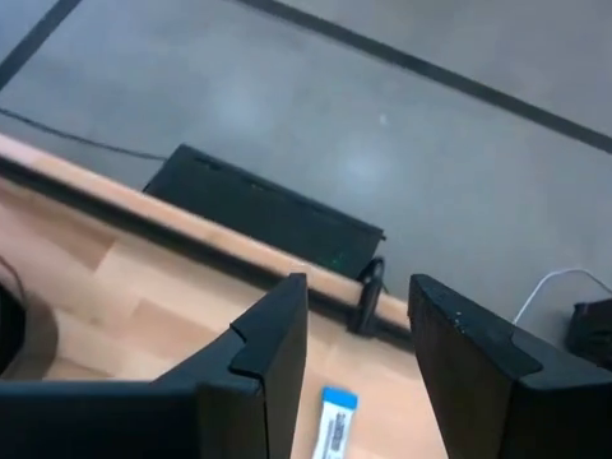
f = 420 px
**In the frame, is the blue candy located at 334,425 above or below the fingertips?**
below

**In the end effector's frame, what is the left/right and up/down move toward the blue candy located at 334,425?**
0.6 centimeters to the left, 24.1 centimeters down

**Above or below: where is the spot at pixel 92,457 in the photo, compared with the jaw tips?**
below

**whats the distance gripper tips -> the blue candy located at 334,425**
around 30.6 centimeters

